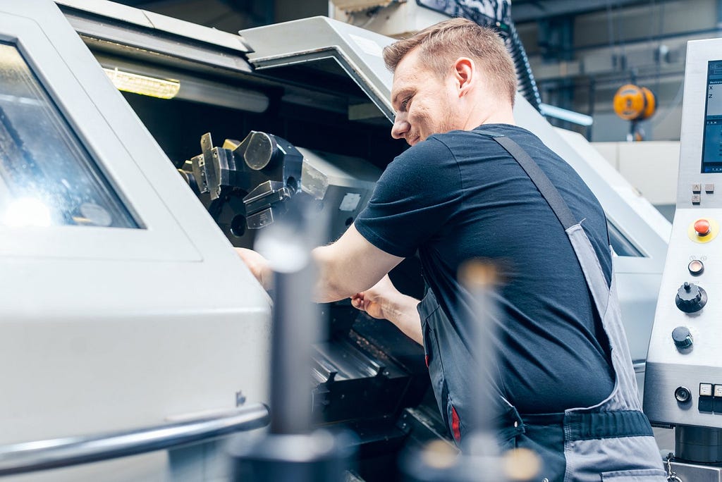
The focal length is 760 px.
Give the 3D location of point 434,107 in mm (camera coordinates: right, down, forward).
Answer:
(135, -244, 1396)

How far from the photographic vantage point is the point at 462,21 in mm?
1449

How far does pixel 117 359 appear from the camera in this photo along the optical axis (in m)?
0.80

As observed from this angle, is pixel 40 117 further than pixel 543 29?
No

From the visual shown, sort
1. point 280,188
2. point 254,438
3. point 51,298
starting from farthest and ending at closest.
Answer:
1. point 280,188
2. point 51,298
3. point 254,438

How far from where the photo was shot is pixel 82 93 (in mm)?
1041

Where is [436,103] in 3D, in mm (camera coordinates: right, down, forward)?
(138, -251, 1393)

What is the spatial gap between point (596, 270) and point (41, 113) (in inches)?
33.6

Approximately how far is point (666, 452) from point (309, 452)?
1443 millimetres

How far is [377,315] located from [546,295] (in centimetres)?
52

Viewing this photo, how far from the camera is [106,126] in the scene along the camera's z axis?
3.35 feet

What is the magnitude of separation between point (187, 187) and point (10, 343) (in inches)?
14.8

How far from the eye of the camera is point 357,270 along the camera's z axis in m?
1.26

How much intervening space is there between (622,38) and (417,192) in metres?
10.2

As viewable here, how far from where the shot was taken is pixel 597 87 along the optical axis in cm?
1121

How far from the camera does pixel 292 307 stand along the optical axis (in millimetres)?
411

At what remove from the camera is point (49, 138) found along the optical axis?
986 mm

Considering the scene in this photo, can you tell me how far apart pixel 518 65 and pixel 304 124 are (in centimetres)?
120

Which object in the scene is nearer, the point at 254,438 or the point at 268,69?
the point at 254,438

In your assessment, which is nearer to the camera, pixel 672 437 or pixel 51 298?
pixel 51 298

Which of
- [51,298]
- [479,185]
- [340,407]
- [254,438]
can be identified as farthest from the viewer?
[340,407]

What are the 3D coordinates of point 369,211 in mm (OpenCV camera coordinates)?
(14, -47, 1233)

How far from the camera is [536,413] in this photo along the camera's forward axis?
1.14 metres
